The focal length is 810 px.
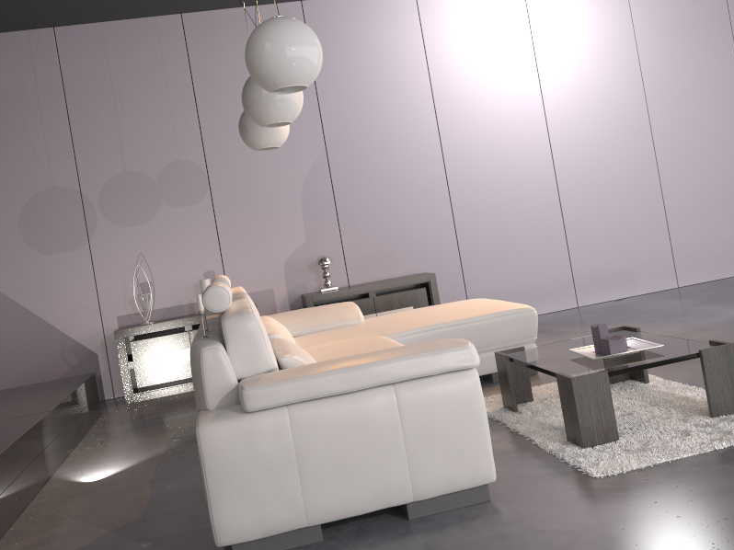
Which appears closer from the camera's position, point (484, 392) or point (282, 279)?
point (484, 392)

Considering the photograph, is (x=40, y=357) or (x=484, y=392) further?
(x=40, y=357)

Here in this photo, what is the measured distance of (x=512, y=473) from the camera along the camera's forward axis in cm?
300

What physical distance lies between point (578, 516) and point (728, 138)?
19.8 feet

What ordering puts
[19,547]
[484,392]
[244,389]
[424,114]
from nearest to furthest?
[244,389] → [19,547] → [484,392] → [424,114]

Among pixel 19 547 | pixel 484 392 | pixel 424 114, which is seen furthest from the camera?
pixel 424 114

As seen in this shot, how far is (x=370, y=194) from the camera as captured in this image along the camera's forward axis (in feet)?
22.7

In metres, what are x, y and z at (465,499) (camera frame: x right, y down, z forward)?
(0.33, 0.74, 2.74)

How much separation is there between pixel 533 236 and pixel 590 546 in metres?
5.10

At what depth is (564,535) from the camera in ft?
7.74

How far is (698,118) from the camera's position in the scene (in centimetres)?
742

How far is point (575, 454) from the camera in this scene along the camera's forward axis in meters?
3.03

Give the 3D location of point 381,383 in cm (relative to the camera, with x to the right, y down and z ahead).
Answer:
(5, 35, 265)

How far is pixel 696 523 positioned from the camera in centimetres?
228

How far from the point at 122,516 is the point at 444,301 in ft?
13.5

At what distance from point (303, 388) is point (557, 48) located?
5506mm

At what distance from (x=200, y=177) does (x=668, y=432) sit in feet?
15.1

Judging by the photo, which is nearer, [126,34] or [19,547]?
[19,547]

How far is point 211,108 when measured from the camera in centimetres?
668

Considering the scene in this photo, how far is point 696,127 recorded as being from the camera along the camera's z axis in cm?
742

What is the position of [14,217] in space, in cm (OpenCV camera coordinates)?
(-276, -45, 645)

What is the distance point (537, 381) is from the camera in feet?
14.7

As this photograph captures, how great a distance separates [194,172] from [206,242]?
58 centimetres
